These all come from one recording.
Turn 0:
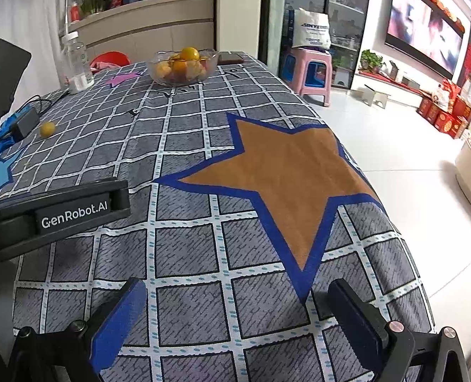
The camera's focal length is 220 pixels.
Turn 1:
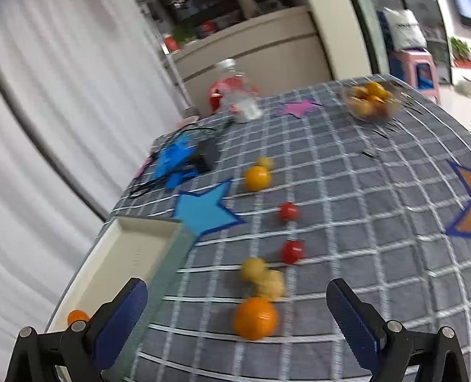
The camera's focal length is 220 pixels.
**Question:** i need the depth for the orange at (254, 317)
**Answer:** 14.6 centimetres

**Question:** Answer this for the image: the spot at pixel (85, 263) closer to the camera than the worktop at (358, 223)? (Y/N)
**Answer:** N

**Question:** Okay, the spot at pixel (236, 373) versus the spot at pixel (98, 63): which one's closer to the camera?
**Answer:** the spot at pixel (236, 373)

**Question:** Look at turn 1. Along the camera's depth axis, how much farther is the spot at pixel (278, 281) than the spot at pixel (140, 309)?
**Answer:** 8.4 centimetres

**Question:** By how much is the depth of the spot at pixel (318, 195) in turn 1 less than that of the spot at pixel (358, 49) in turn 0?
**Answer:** 132.0 centimetres

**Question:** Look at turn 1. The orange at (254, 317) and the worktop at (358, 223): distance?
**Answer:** 14.0 centimetres

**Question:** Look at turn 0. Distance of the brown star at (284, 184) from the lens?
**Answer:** 15.9 centimetres

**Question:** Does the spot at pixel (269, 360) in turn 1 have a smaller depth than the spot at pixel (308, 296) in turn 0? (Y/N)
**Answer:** N

